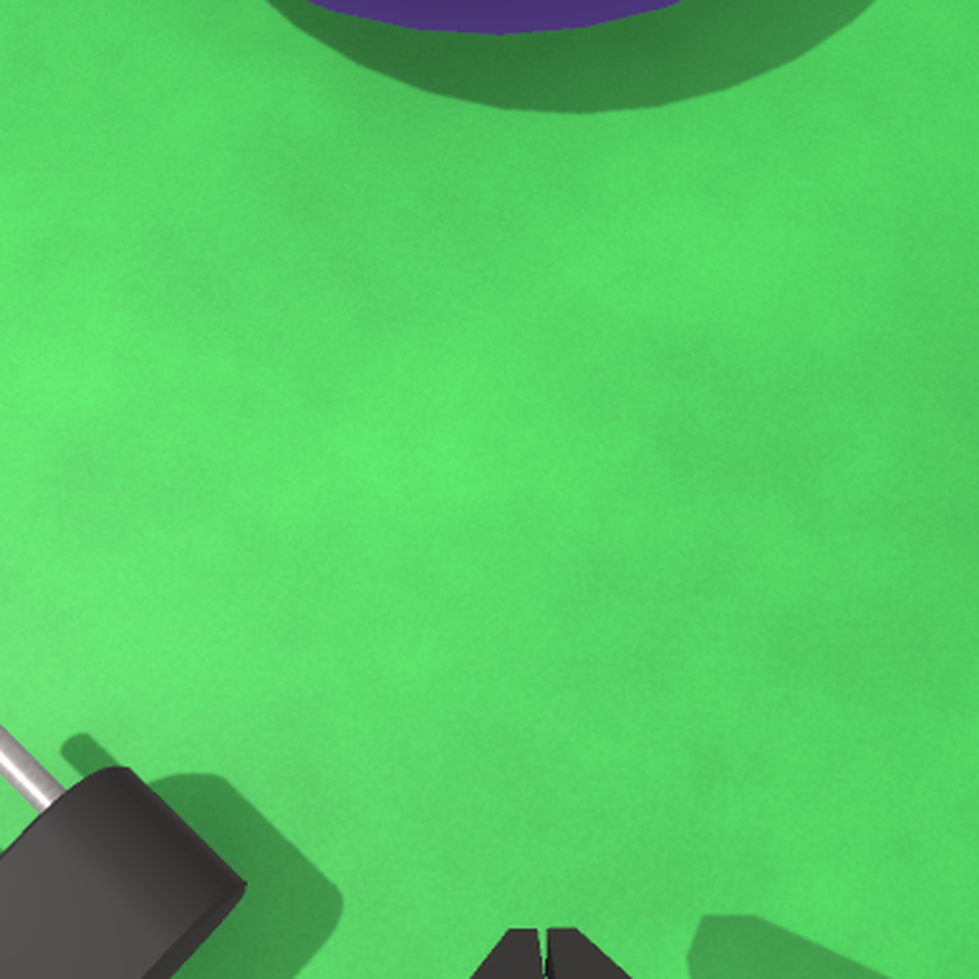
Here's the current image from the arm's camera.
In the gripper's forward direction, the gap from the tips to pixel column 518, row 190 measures nine centimetres.
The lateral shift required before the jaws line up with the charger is six centimetres to the left.
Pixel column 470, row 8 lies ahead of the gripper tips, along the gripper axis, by eight centimetres.
